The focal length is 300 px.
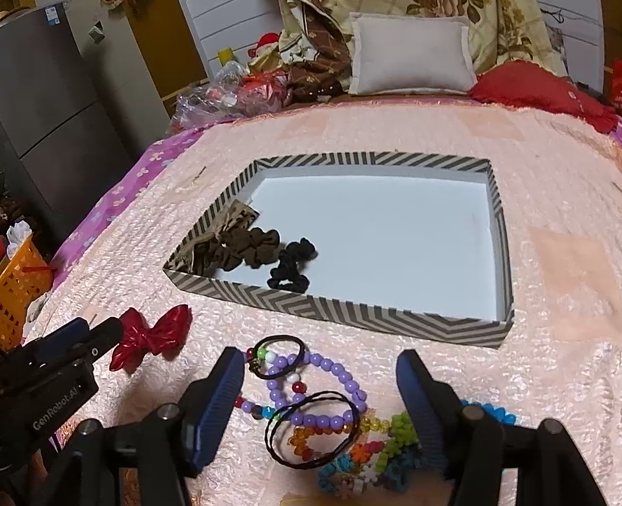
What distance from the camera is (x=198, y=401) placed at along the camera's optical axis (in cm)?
7.9

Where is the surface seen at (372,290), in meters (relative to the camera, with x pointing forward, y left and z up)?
(0.247, -0.053, -0.032)

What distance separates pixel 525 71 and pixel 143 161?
1100 mm

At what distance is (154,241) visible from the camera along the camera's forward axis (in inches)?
16.46

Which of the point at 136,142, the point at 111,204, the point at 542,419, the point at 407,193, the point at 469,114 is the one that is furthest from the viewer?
the point at 136,142

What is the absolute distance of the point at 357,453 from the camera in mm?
149

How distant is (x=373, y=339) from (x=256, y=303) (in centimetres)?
10.8

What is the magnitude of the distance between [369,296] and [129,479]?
27.2 cm

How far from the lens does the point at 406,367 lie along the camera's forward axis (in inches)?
4.01

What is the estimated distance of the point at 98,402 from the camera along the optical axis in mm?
223

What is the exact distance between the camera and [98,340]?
0.478 feet

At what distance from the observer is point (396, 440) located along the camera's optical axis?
0.469 feet

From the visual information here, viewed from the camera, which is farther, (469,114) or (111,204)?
(111,204)

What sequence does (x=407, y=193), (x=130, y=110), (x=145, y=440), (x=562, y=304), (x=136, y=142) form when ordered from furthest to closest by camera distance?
(x=136, y=142) → (x=130, y=110) → (x=407, y=193) → (x=562, y=304) → (x=145, y=440)

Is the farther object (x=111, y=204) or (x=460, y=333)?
(x=111, y=204)

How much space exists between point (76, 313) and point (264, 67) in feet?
3.302

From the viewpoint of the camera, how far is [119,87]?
126.7cm

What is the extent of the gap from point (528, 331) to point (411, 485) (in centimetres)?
14.5

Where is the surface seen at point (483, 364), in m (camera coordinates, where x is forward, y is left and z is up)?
(0.174, -0.124, -0.078)

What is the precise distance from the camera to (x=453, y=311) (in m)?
0.211

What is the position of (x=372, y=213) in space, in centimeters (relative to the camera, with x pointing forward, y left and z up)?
(32.0, -6.7, 4.4)

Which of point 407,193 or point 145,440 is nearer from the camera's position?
point 145,440

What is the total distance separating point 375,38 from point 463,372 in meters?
1.023
